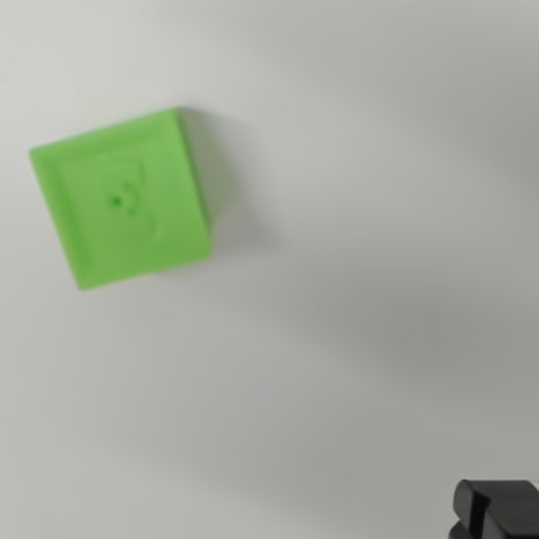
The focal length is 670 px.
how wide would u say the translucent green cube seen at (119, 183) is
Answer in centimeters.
It measures about 5.5 cm.

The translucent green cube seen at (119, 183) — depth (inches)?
Roughly 9.7 in.

